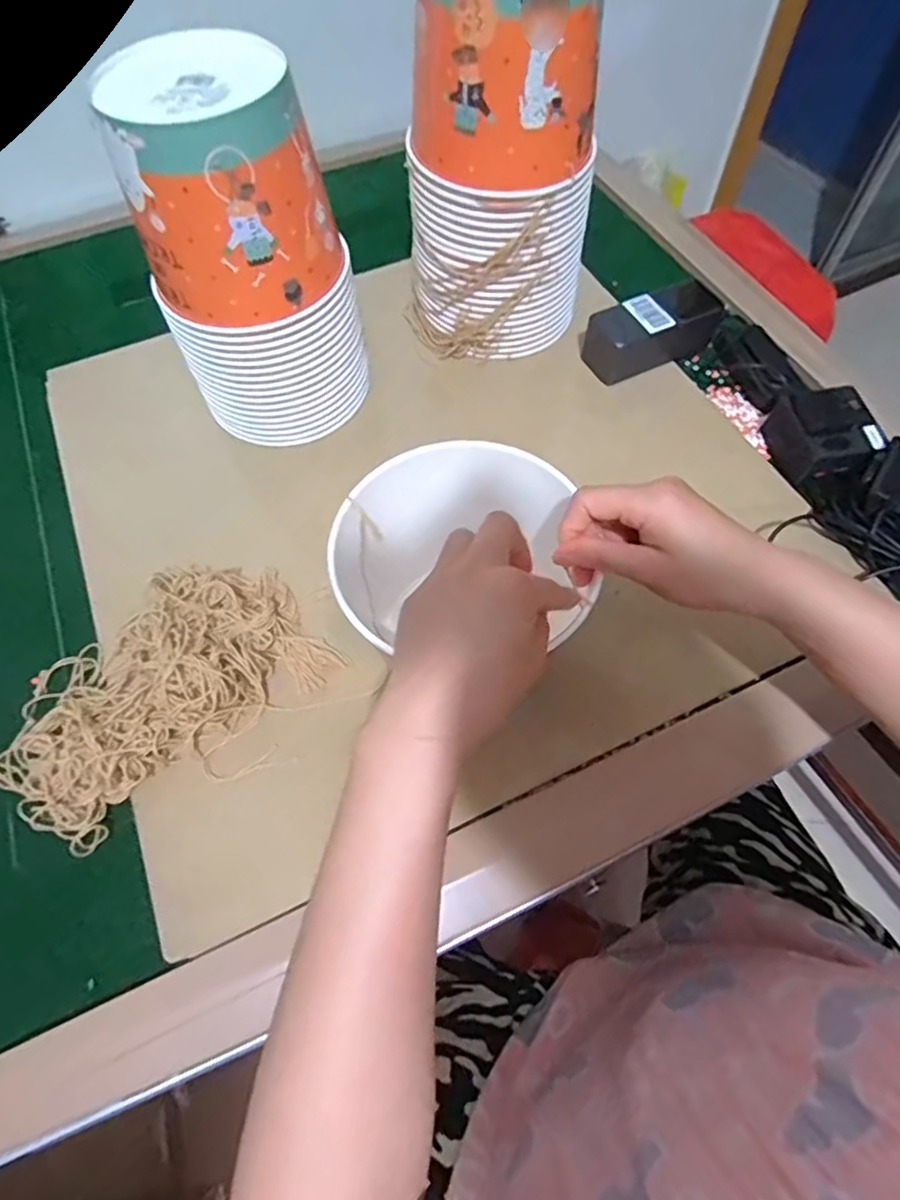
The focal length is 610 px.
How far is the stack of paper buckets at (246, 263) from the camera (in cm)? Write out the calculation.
Edge pixels: (173, 31), (309, 443)
Actual size: about 35.9 cm
Apparent size = sqrt((309 - 173)^2 + (443 - 31)^2) = 434 px
Depth = focal length * actual size / apparent size = 610 * 35.9 / 434 = 50.5 cm
